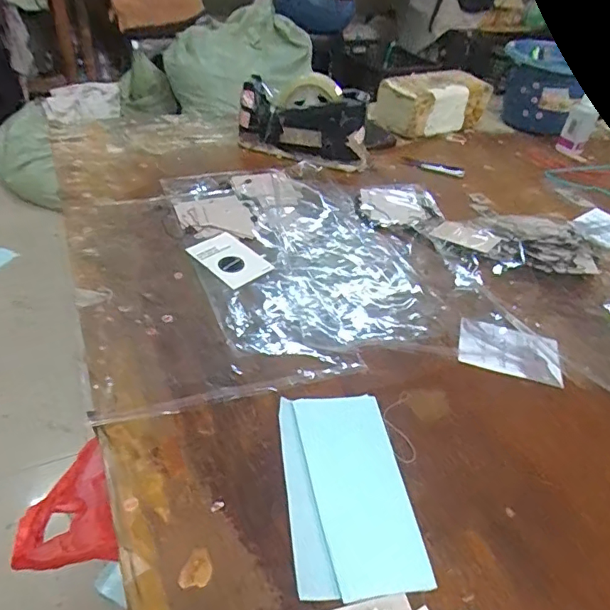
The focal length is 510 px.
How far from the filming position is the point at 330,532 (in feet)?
1.18

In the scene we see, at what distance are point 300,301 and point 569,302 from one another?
0.991 ft

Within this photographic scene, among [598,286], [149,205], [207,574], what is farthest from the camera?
[149,205]

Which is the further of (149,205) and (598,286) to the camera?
(149,205)

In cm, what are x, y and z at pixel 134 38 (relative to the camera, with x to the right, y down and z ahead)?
(-66.5, -104.3, 199.7)

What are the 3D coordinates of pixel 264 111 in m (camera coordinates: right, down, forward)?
(-0.063, -0.297, 0.785)

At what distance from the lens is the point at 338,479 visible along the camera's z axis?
0.39m

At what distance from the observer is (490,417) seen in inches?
17.99

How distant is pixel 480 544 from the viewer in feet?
1.21

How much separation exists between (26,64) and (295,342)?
2.37 m

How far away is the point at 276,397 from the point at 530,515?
0.22 meters

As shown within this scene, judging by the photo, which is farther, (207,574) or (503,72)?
(503,72)

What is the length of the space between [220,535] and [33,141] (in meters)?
1.83

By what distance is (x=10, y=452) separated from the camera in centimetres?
121.4

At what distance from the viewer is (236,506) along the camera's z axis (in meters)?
0.37

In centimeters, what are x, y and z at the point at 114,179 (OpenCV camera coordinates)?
(-26.2, -17.3, 70.3)

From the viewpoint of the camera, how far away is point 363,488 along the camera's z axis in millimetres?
391

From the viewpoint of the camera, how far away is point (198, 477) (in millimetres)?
386

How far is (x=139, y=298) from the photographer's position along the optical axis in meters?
0.53

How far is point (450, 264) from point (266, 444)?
1.040 feet

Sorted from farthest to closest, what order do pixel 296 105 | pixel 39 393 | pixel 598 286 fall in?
pixel 39 393, pixel 296 105, pixel 598 286

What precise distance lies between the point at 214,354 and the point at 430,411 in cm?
20.4
